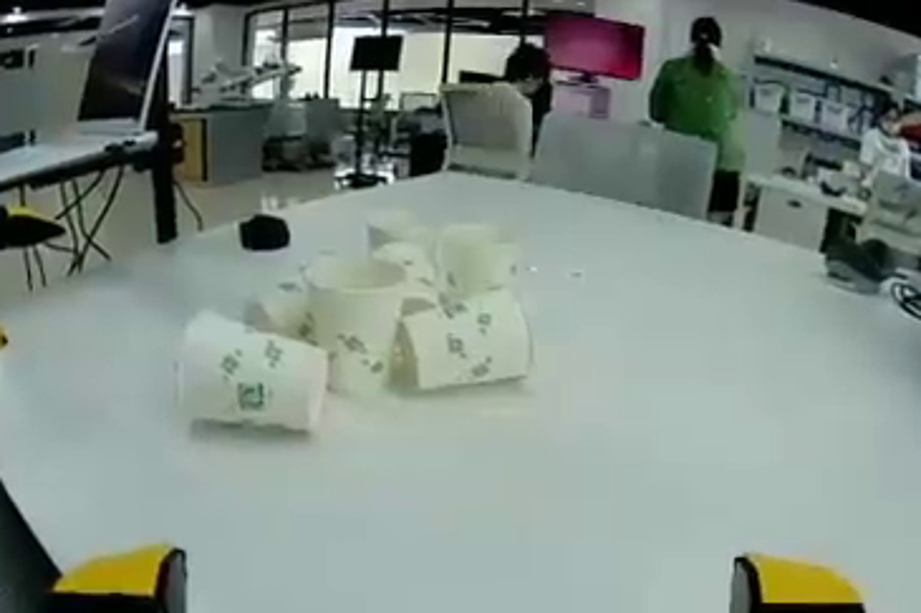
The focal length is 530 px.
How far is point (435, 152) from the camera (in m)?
4.188
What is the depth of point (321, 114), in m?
4.986
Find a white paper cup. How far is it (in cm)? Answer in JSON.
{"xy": [359, 296], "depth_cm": 33.8}
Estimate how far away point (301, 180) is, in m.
4.883
